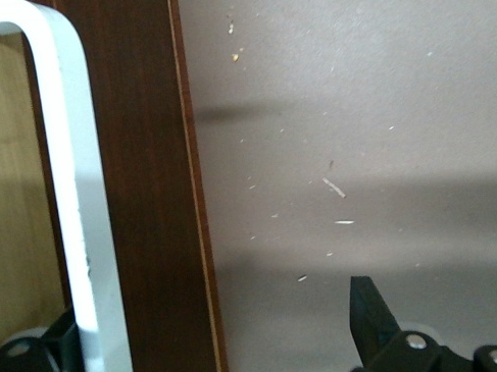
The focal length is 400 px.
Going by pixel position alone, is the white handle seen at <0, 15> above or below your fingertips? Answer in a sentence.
In the photo, the white handle seen at <0, 15> is above the fingertips.
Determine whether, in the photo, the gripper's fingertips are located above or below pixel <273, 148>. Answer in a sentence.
The gripper's fingertips appear below pixel <273, 148> in the photo.
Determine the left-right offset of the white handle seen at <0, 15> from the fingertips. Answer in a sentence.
Measured left/right from the fingertips, the white handle seen at <0, 15> sits 6.8 centimeters left.
